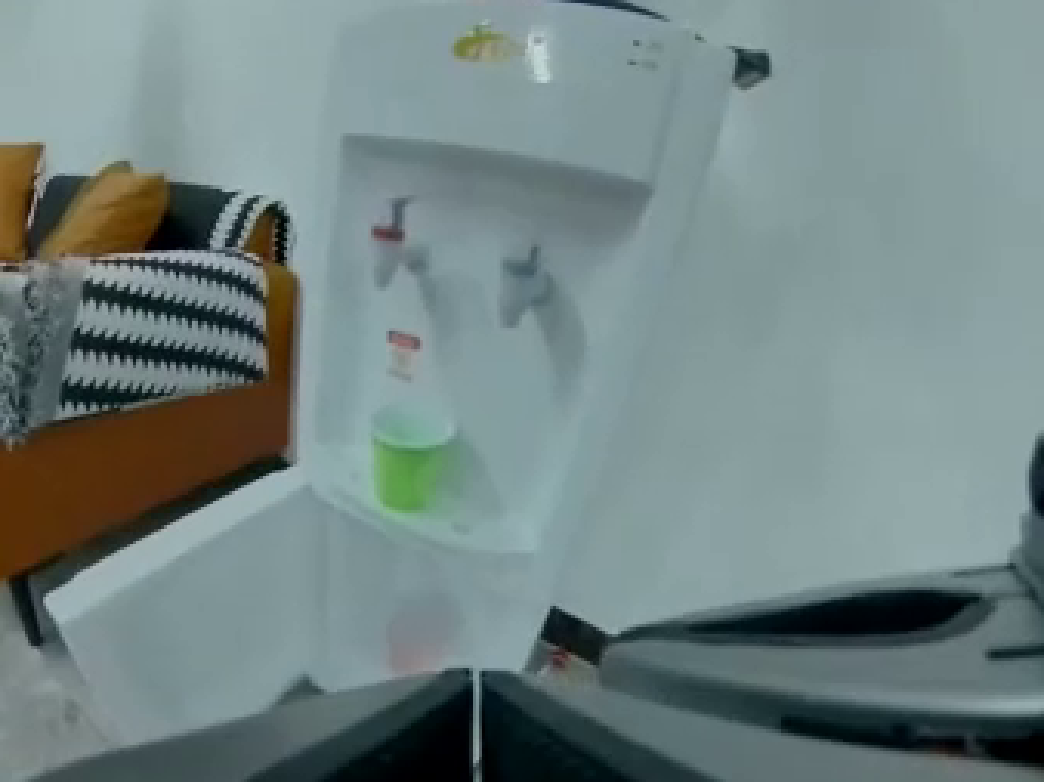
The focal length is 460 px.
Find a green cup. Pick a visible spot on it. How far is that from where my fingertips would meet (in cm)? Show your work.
Where the fingertips would meet: at (512, 657), depth ≈ 11.0 cm
Green cup: at (412, 443), depth ≈ 35.4 cm
Forward = object depth − fingertip depth = 35.4 − 11.0 = 24.4 cm
Right of the fingertips ≈ -6.0 cm
Down from the fingertips ≈ -5.4 cm
Straight-line distance = √(forward² + right² + down²) = √(24.4² + (-6.0)² + (-5.4)²) = 25.7 cm
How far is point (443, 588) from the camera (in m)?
0.459
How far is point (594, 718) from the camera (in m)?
0.081
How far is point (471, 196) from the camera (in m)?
0.333
